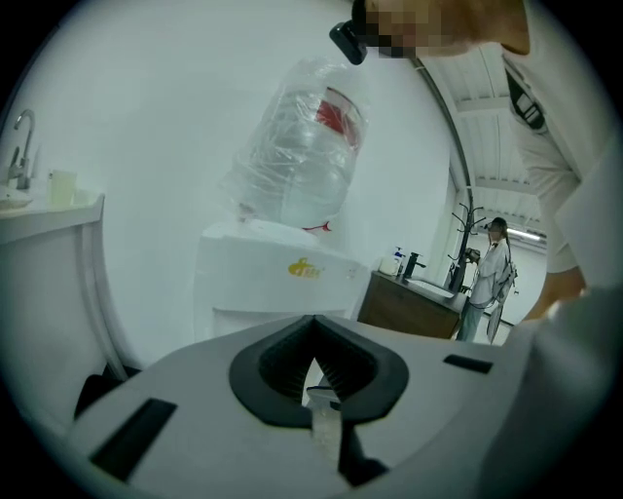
I need to know if the surface at [433, 144] is closer than 60 centimeters to the camera. (yes/no)
No.
I need to know if the surface at [393, 191] is closer than 36 centimeters to the camera. (yes/no)
No.
I need to know if the surface at [317, 214] is closer than 53 centimeters to the camera. (yes/no)
Yes.
I need to know if the surface at [289, 278] is closer than 29 centimeters to the camera. (yes/no)
Yes.
